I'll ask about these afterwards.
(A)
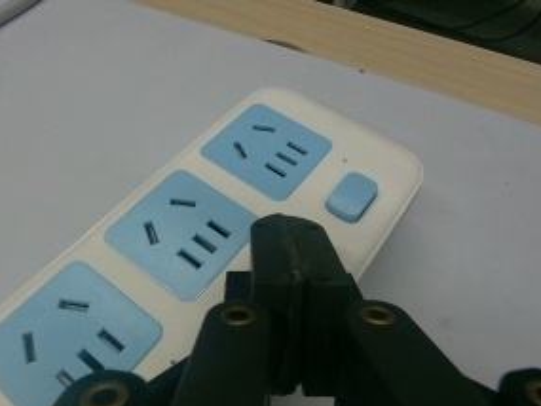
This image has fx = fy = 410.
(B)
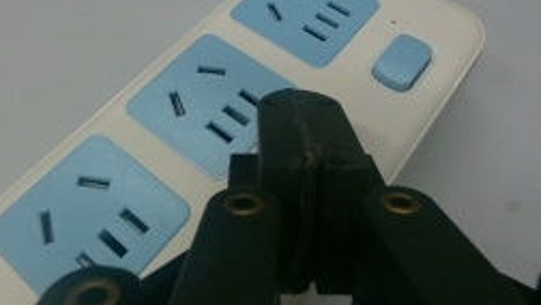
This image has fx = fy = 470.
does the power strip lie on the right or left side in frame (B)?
left
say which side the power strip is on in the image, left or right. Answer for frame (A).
right
